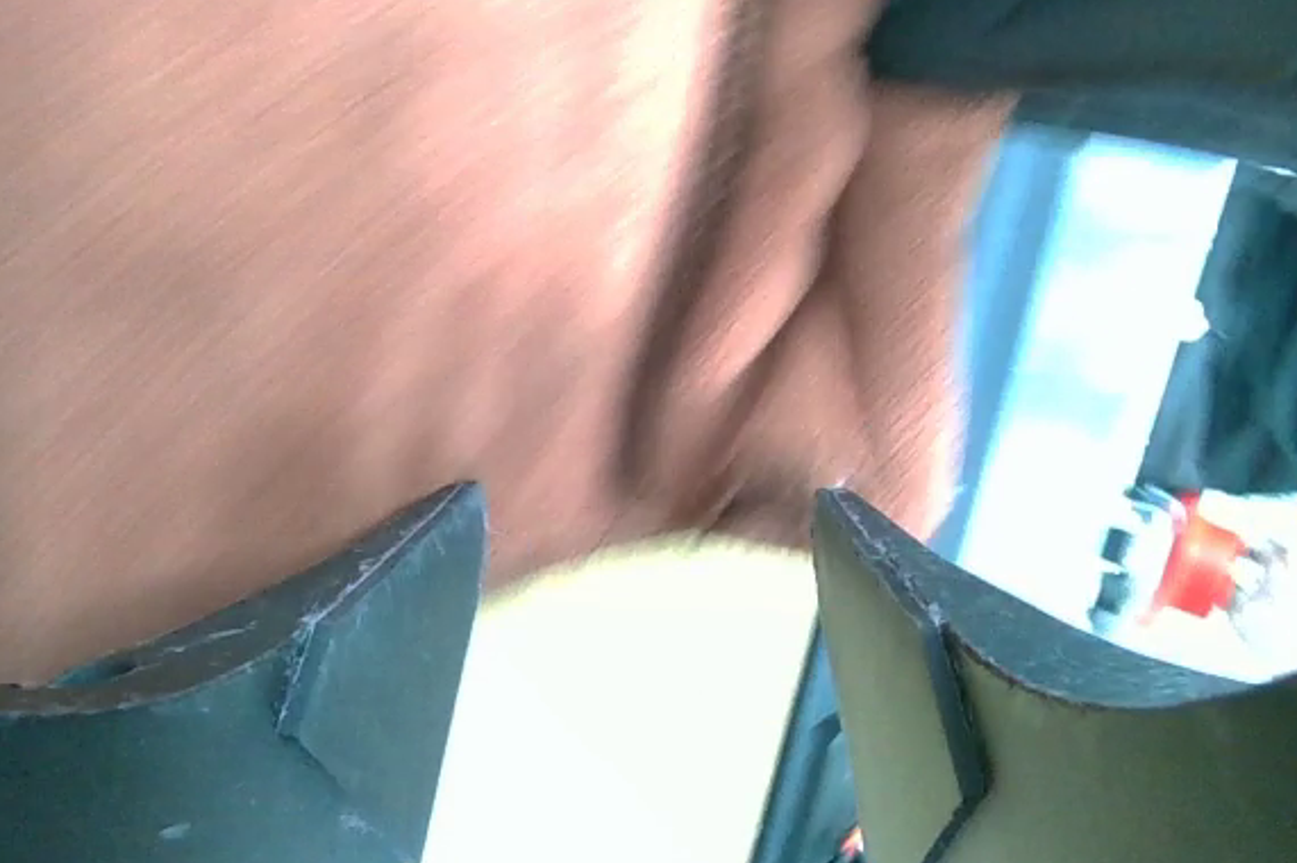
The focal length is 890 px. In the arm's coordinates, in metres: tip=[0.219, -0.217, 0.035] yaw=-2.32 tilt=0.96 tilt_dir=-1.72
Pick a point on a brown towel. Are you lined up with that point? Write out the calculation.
Brown towel: pixel (382, 176)
Spot straight below the gripper: (575, 472)
Offset right in the picture: about -0.028 m
Offset up in the picture: about 0.056 m
Picture right, in the arm's axes = (cos(yaw), sin(yaw)) = (cos(-2.32), sin(-2.32)) = (-0.681, -0.732)
Picture up, in the arm's axes = (-sin(yaw), cos(yaw)) = (0.732, -0.681)
Move = offset right * picture right + offset up * picture up = -0.028 * (-0.681, -0.732) + 0.056 * (0.732, -0.681) = (0.060, -0.018) m
New position = tip + move = (0.219, -0.217) + (0.060, -0.018) = (0.279, -0.235) m
Length of the move = sqrt(0.060^2 + (-0.018)^2) = 0.063 m
Lined up (within 0.02 m)? 0.063 >= 0.02, so no
